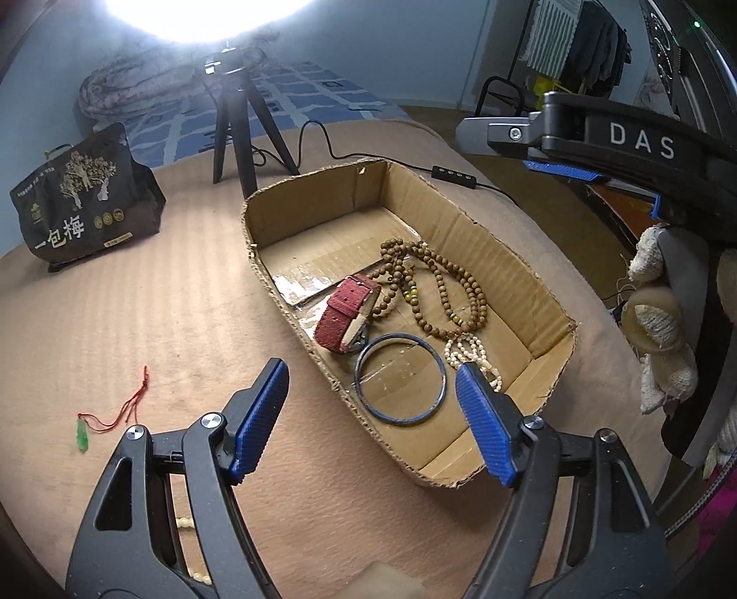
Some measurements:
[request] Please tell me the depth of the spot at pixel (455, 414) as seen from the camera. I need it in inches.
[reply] 7.5 inches.
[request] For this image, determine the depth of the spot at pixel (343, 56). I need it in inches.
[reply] 45.9 inches.
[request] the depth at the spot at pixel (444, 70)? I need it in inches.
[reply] 56.0 inches.
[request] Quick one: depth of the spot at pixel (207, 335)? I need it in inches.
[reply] 8.2 inches.
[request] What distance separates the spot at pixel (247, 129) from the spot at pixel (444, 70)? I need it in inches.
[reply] 73.2 inches.
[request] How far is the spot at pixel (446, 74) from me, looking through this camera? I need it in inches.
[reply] 57.2 inches.
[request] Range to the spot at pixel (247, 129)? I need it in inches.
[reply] 9.5 inches.
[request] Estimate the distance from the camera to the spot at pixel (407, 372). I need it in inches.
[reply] 8.1 inches.
